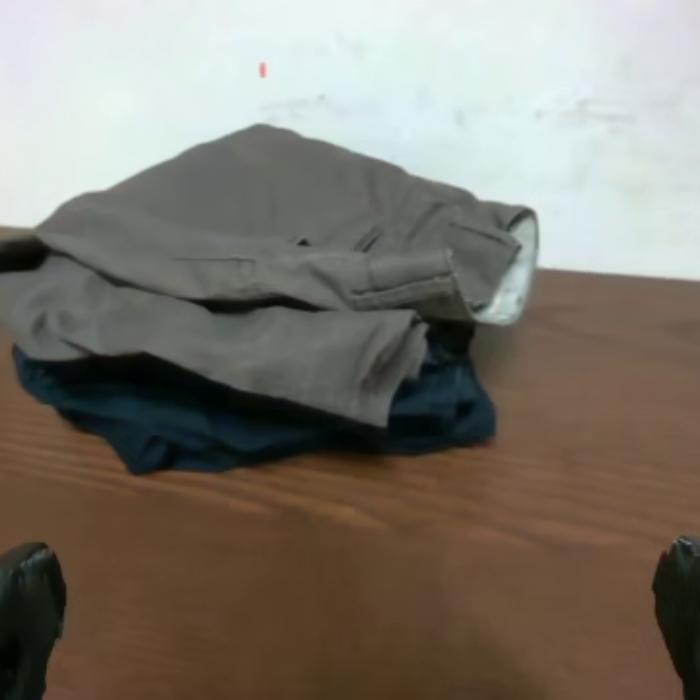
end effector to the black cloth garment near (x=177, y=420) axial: 218 millimetres.
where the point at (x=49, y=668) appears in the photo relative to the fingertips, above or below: Below.
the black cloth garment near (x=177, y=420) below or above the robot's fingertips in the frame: Above.
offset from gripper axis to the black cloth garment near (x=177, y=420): Left: 100 millimetres; down: 112 millimetres.
